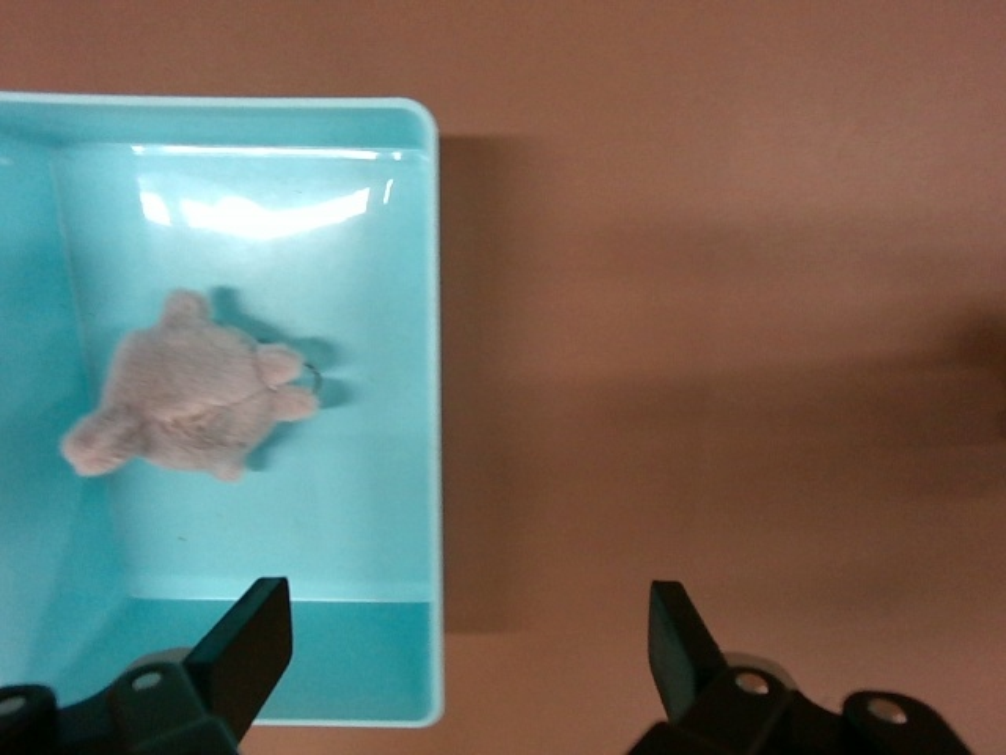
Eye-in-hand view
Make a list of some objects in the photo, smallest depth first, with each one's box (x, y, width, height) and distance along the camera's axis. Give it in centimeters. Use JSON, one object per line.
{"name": "gray plush toy", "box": [61, 291, 257, 189], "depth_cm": 31.4}
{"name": "light blue plastic bin", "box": [0, 93, 443, 632], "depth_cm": 35.8}

